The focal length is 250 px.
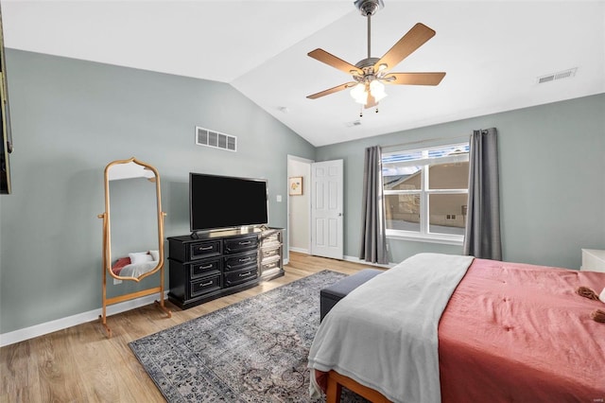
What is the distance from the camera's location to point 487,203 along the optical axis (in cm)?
361

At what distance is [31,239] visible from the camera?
229cm

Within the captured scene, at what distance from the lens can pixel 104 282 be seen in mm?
2500

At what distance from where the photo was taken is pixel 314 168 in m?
5.55

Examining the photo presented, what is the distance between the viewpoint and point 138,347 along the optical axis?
210cm

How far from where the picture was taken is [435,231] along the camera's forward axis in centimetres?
423

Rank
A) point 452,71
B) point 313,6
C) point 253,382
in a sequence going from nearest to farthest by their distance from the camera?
point 253,382 < point 313,6 < point 452,71

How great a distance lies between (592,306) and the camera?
55.4 inches

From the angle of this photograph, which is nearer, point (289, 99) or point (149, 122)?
point (149, 122)

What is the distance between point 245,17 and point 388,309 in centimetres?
268

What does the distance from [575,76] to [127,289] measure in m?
5.66

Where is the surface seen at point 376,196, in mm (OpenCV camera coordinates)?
(1381, -97, 4578)

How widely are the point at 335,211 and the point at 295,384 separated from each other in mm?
3755

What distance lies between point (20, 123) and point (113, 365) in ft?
7.48

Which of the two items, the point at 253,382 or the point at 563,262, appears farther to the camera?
the point at 563,262

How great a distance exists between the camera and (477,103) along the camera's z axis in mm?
3459

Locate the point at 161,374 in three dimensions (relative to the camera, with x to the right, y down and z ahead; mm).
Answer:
(-1024, 1250, 1783)

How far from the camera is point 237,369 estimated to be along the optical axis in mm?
1839

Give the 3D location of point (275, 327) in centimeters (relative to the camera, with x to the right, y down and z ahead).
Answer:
(-27, 124, 242)

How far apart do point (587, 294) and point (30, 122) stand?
454 cm

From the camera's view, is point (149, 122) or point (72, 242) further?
point (149, 122)

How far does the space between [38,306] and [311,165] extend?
462 cm

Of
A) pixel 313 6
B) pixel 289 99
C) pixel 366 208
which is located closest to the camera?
pixel 313 6
